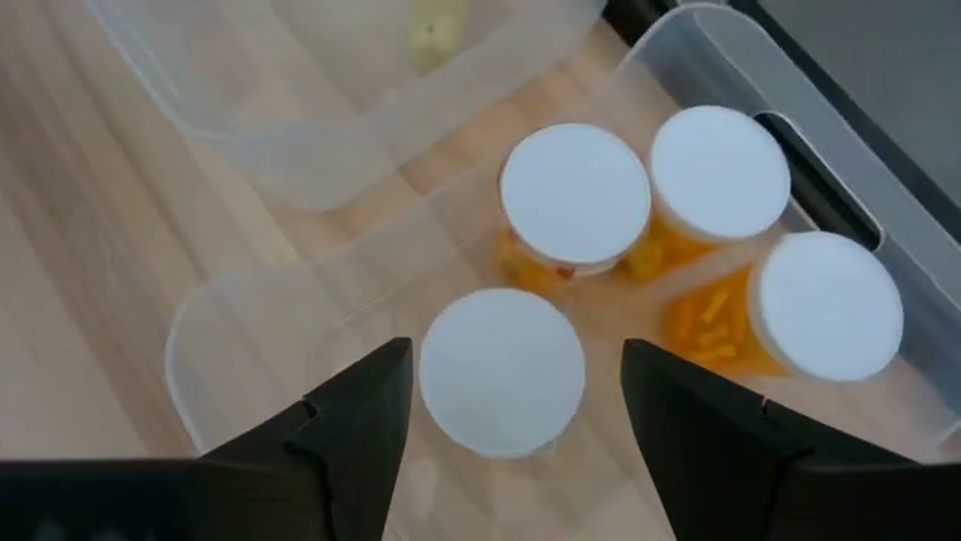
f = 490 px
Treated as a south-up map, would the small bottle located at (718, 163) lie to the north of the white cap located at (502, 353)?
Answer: no
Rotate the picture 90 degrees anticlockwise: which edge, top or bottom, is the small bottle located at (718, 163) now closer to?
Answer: top
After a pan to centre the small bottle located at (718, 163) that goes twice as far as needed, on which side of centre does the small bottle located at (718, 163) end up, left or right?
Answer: left
